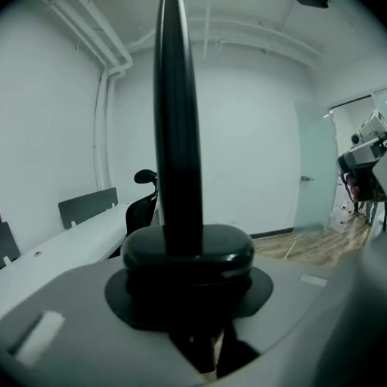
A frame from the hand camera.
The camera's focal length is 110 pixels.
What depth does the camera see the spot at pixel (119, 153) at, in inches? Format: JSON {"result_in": 56}
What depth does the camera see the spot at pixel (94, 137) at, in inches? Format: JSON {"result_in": 41}
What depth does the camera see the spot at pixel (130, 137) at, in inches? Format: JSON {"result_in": 55}
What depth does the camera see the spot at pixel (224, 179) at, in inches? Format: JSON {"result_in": 65}
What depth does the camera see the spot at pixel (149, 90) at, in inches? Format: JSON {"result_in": 49}
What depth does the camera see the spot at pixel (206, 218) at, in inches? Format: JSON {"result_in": 70}
